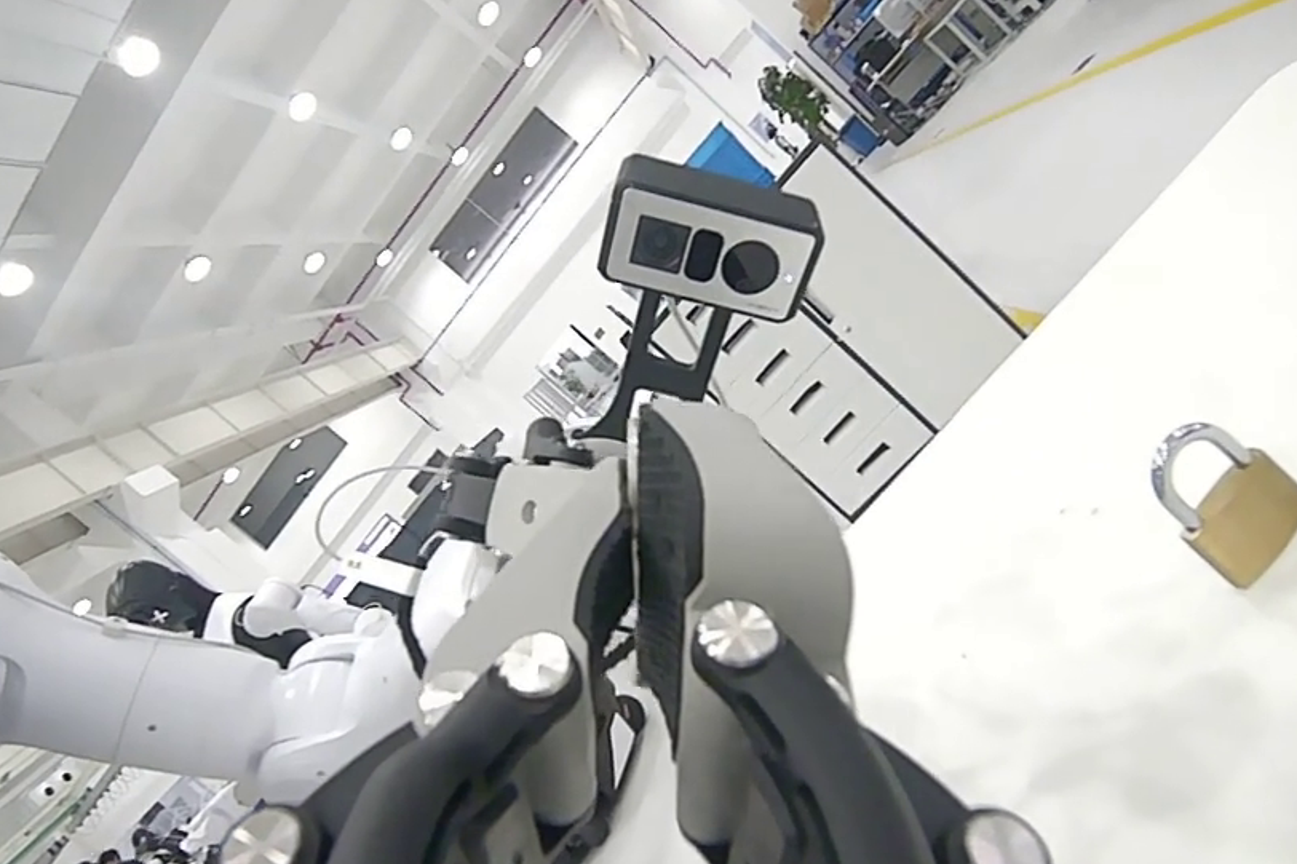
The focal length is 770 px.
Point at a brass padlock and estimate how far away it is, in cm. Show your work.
Location: (1245, 521)
Opposite edges: (1184, 537), (1263, 454)
Size in the image = √((1263 - 1184)² + (537 - 454)²) = 115 px
Physical size ≈ 4.1 cm
Depth = focal length · physical size / size in the image = 770 · 4.1 / 115 = 27.5 cm
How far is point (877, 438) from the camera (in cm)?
191.1
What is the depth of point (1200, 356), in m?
0.39
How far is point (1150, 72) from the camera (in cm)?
276.9
